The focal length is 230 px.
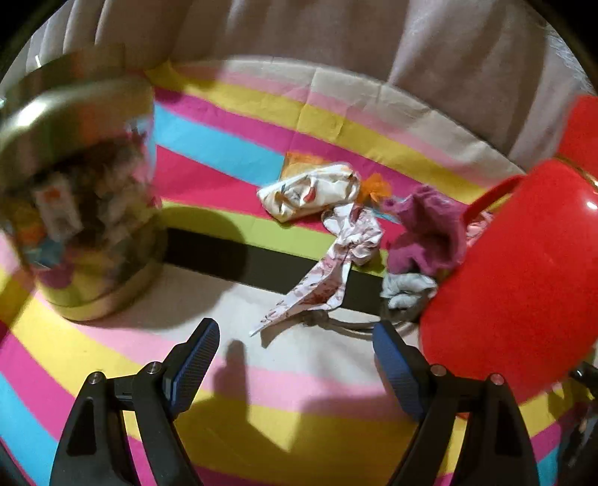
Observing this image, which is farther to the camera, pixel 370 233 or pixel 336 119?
pixel 336 119

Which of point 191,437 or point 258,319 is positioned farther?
point 258,319

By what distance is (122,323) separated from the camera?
12.0 centimetres

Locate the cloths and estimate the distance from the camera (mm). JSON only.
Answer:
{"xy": [338, 239], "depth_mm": 204}

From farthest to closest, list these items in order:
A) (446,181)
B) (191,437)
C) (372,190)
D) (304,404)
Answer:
(446,181)
(372,190)
(304,404)
(191,437)

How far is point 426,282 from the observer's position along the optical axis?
148mm

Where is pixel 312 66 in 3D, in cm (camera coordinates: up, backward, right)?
(27.3, -25.0, 2.3)

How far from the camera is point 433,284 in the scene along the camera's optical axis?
145 mm

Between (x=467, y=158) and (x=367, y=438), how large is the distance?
0.406 m

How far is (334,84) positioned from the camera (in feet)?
0.856

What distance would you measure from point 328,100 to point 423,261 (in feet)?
0.848

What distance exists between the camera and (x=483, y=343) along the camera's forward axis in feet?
0.293

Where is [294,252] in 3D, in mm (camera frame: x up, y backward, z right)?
(3, -204, -2)

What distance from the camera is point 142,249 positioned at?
134mm

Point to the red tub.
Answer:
(515, 269)

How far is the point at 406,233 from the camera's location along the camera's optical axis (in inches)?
7.43

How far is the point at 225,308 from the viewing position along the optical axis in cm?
15.0

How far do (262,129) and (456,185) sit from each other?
0.322 m

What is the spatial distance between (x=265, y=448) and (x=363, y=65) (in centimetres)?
42.5
